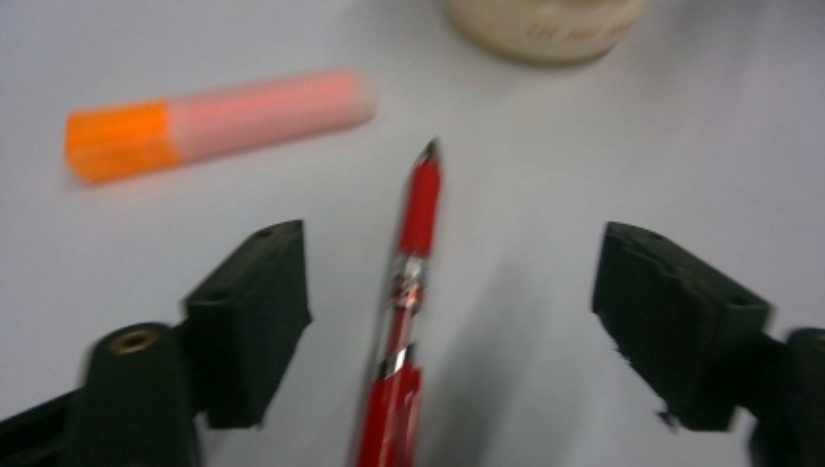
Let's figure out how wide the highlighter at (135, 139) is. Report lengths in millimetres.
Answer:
25 mm
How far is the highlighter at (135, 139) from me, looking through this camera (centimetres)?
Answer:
15.3 cm
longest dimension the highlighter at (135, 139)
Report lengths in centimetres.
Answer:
11.3 cm
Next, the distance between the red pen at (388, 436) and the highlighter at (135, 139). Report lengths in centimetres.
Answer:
13.6 cm
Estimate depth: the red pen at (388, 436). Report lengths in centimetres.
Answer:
11.2 cm
